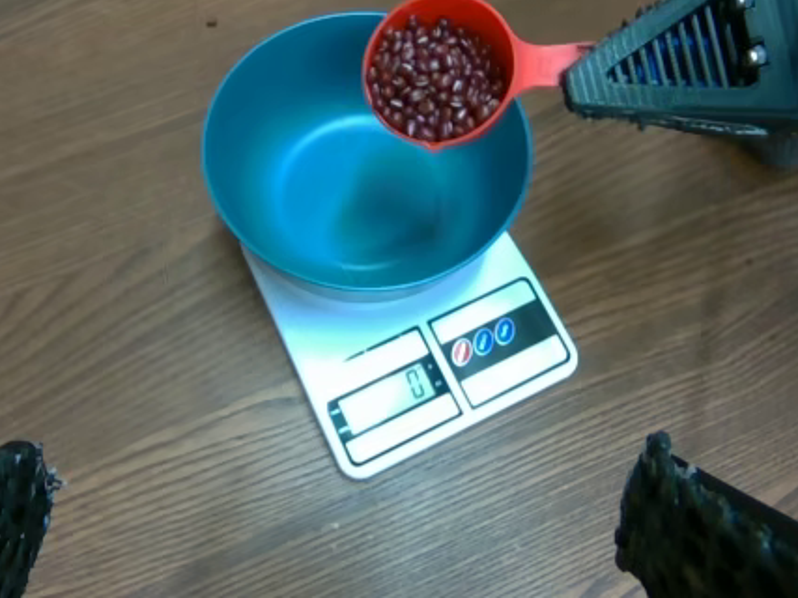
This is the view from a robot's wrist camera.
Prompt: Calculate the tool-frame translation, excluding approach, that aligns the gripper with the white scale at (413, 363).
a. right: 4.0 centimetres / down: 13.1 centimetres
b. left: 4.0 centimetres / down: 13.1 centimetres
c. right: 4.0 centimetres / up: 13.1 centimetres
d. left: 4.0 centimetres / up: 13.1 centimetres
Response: a.

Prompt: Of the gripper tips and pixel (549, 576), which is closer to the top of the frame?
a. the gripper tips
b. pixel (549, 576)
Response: a.

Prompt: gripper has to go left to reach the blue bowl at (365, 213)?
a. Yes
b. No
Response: b.

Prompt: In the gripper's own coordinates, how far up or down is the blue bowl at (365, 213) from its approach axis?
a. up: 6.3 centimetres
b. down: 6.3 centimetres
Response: b.

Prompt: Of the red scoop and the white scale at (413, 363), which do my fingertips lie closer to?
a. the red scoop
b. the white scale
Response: a.

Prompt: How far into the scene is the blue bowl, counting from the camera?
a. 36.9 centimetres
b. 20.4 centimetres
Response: a.

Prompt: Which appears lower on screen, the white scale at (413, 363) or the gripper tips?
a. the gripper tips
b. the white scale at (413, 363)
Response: a.

